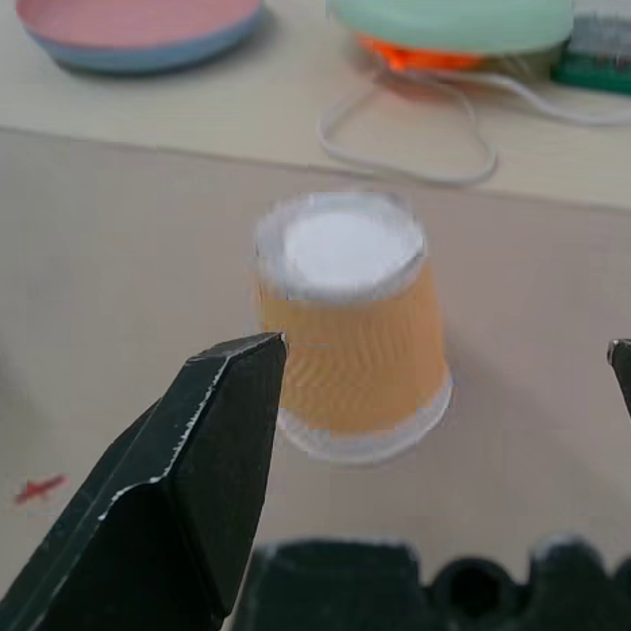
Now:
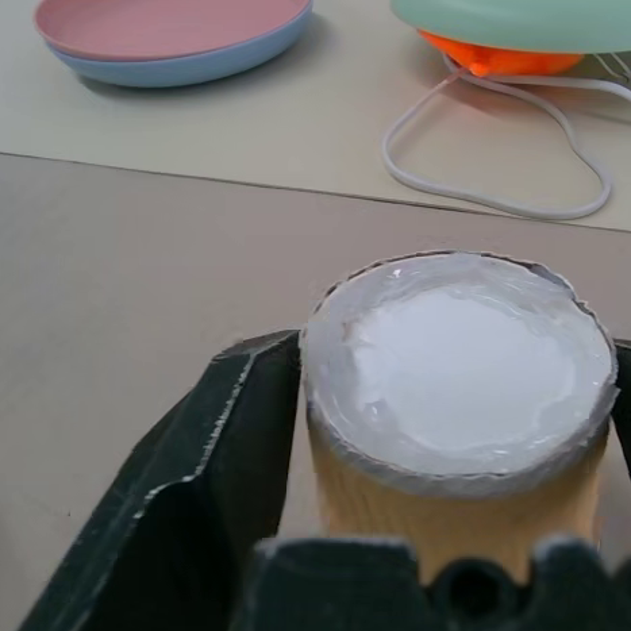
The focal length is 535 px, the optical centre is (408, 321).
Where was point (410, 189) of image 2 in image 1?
[339, 161]
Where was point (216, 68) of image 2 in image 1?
[177, 57]
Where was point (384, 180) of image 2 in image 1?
[319, 154]
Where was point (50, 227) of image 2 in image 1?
[41, 189]
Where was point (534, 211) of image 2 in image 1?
[434, 178]
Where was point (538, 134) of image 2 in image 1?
[446, 118]
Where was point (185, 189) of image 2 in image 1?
[154, 160]
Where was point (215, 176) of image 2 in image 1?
[179, 149]
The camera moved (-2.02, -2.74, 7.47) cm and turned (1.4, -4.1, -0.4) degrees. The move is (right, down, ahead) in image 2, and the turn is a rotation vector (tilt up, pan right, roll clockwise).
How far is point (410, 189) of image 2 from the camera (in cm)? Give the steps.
Same point in image 1: (339, 161)
Lens distortion: small
Corrected for the turn = (339, 161) rotated by (-1.4, 4.1, 0.4) degrees = (379, 176)
Parallax in x = 379 - 410 = -31 px
Pixels from centre = 379 - 408 = -29 px
Depth = (focal length * move right - pixels from centre * move ahead) / parallax = (535 * (-2.02) - (-29) * 7.47) / (-31) = (-1080.7 - (-216.63)) / (-31) = -864.07 / (-31) = 27.9 cm
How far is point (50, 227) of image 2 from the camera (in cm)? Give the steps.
Same point in image 1: (41, 189)
Lens distortion: small
Corrected for the turn = (41, 189) rotated by (-1.4, 4.1, 0.4) degrees = (97, 206)
Parallax in x = 97 - 50 = 47 px
Pixels from centre = 97 - 408 = -311 px
Depth = (focal length * move right - pixels from centre * move ahead) / parallax = (535 * (-2.02) - (-311) * 7.47) / 47 = (-1080.7 - (-2323.17)) / 47 = 1242.47 / 47 = 26.4 cm
